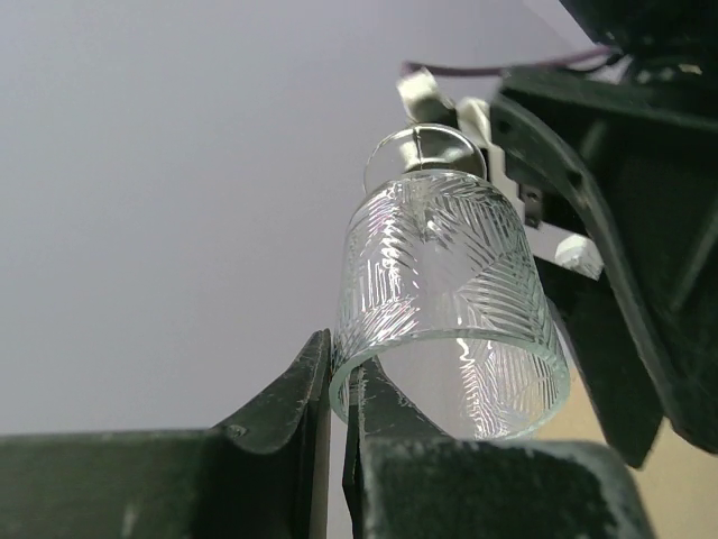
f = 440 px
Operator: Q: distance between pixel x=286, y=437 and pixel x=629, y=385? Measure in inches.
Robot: Roughly 7 in.
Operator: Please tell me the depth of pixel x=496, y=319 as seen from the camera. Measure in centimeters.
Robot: Roughly 12 cm from the viewpoint.
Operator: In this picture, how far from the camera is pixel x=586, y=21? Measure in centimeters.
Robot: 20 cm from the camera.
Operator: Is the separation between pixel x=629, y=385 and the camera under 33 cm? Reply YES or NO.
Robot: YES
